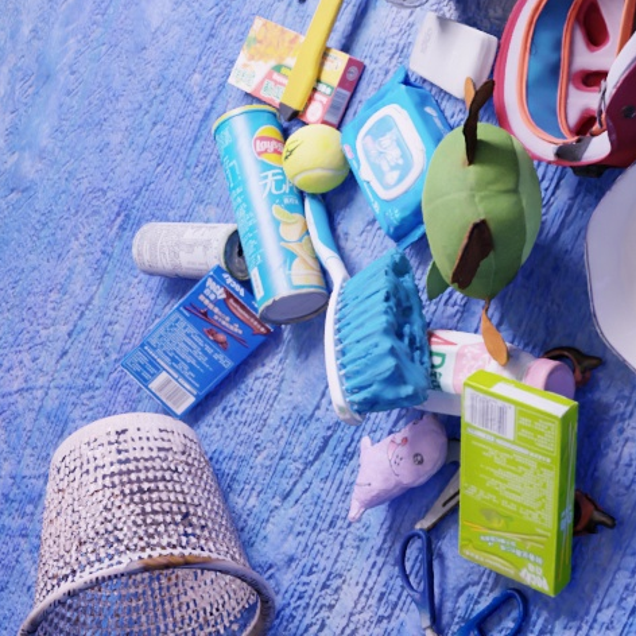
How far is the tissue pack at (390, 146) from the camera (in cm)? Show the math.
Edge pixels: (399, 66), (399, 248)
Physical span across the view ~ 16.3 cm
Apparent span = 248 - 66 = 182 px
Focal length ~ 1240 px
Distance from the camera = focal length * physical span / apparent span = 1240 * 16.3 / 182 = 111.1 cm
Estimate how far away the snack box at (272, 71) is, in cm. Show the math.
Edge pixels: (240, 49), (349, 98)
Physical span across the view ~ 12.1 cm
Apparent span = sqrt((349 - 240)**2 + (98 - 49)**2) = 120 px
Distance from the camera = focal length * physical span / apparent span = 1240 * 12.1 / 120 = 125.0 cm
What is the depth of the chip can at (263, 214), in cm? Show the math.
Edge pixels: (242, 106), (296, 323)
Physical span across the view ~ 21.7 cm
Apparent span = sqrt((296 - 242)**2 + (323 - 106)**2) = 224 px
Distance from the camera = focal length * physical span / apparent span = 1240 * 21.7 / 224 = 120.1 cm
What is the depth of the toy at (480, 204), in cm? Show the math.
Edge pixels: (491, 80), (491, 357)
Physical span across the view ~ 21.1 cm
Apparent span = 357 - 80 = 277 px
Distance from the camera = focal length * physical span / apparent span = 1240 * 21.1 / 277 = 94.5 cm
